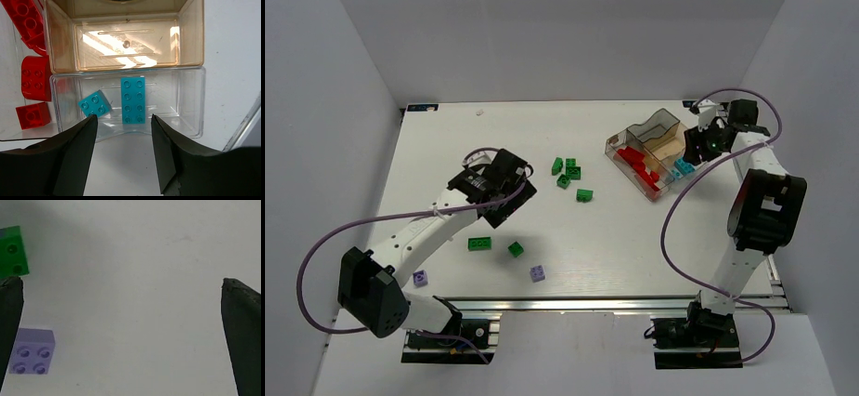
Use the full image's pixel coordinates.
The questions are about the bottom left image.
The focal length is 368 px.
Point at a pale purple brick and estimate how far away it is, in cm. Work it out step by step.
Pixel: (33, 351)
Endpoints: (29, 373), (34, 329)
Apparent size = sqrt((34 - 29)^2 + (373 - 329)^2) = 44 px
True size ≈ 3.6 cm
Distance from the camera = focal length * true size / apparent size = 368 * 3.6 / 44 = 30.1 cm
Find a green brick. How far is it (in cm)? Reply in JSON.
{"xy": [2, 254], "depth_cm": 25.3}
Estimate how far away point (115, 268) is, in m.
0.309
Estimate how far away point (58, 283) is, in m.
0.297
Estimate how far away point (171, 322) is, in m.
0.354
